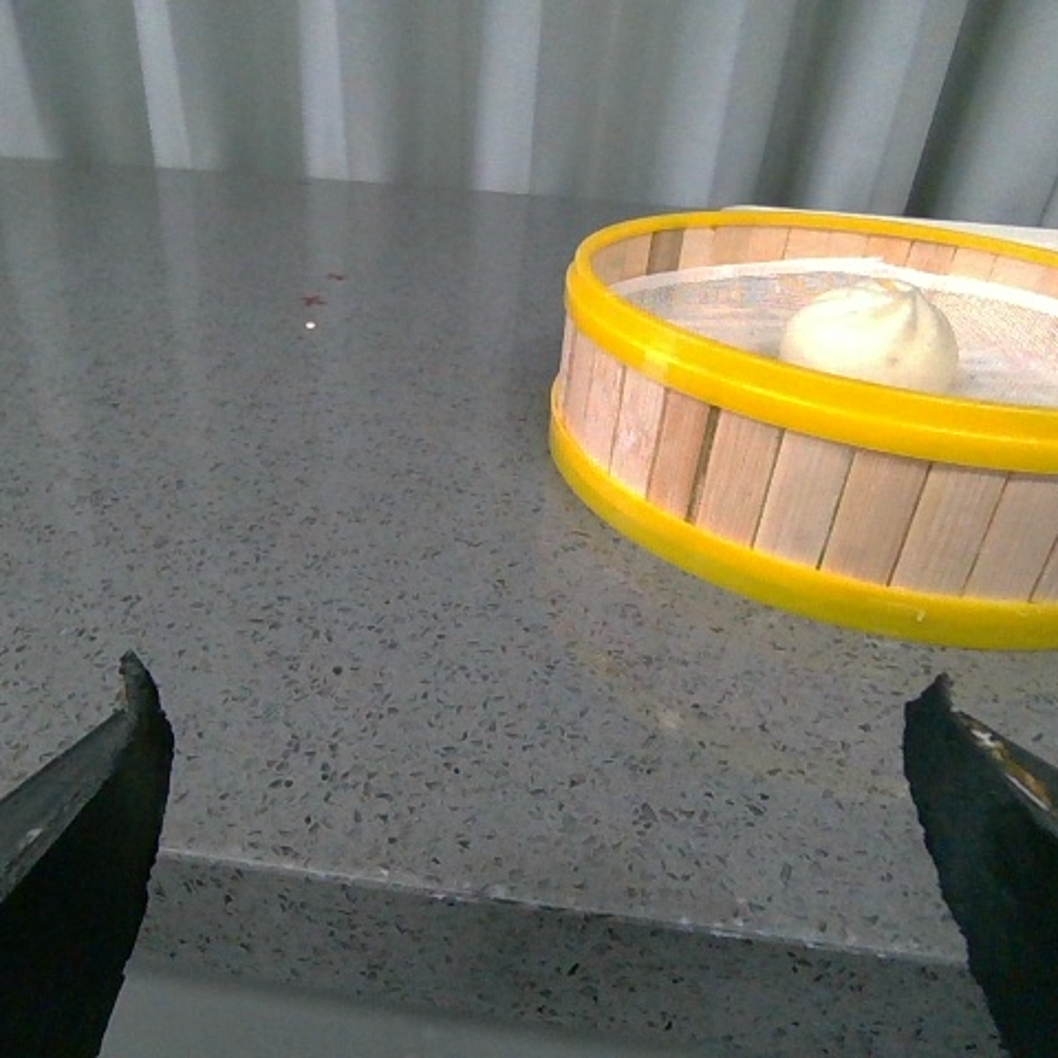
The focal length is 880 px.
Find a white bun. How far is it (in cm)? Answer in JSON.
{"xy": [871, 336], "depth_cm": 28.4}
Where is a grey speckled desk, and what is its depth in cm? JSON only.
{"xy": [190, 441], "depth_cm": 31.6}
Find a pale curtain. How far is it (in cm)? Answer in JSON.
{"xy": [411, 91], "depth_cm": 73.6}
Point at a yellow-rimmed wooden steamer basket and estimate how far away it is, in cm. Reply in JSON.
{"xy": [805, 488], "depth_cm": 22.7}
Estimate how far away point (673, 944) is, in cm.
16.2
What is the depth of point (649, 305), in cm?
36.6
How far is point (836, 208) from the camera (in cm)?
73.0
